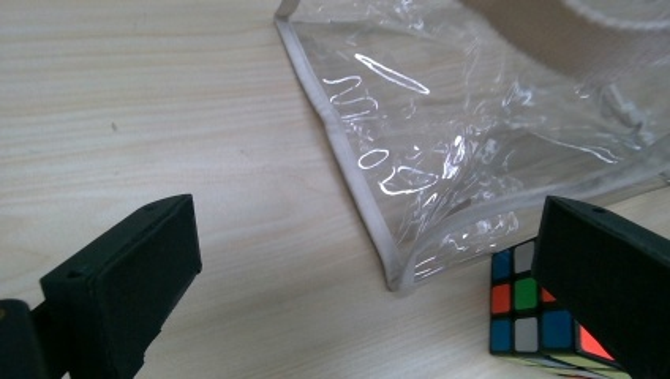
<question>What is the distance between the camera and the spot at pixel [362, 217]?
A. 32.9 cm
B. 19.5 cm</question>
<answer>B</answer>
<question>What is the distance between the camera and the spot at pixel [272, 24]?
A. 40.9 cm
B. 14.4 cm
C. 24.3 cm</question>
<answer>C</answer>
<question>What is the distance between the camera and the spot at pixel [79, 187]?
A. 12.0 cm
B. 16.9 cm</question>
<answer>B</answer>
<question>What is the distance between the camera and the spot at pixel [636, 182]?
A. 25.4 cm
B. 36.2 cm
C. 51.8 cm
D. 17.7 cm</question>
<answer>A</answer>
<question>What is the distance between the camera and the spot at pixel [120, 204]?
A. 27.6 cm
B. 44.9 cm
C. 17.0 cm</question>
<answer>C</answer>
